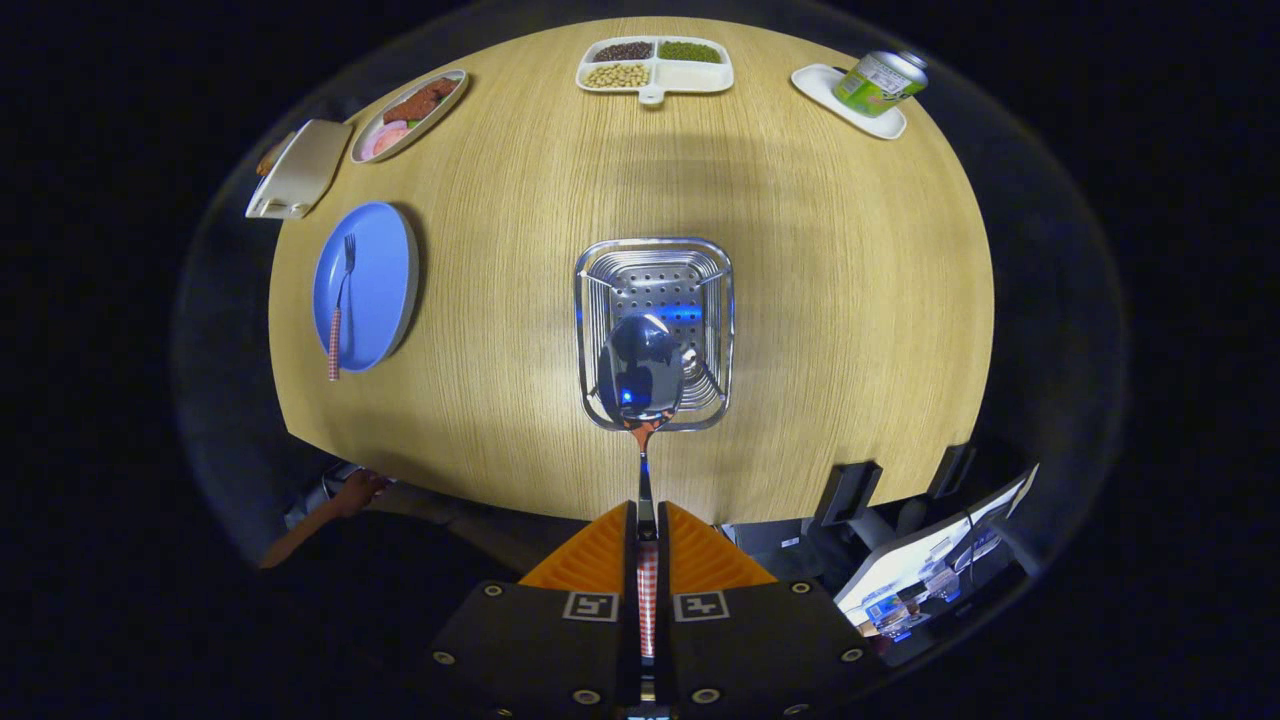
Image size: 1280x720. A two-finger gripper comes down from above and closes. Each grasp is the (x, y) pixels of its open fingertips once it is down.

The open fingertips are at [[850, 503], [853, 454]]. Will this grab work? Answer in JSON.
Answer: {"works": false, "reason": "finger_hits_object"}

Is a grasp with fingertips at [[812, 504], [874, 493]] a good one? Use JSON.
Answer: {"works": true}

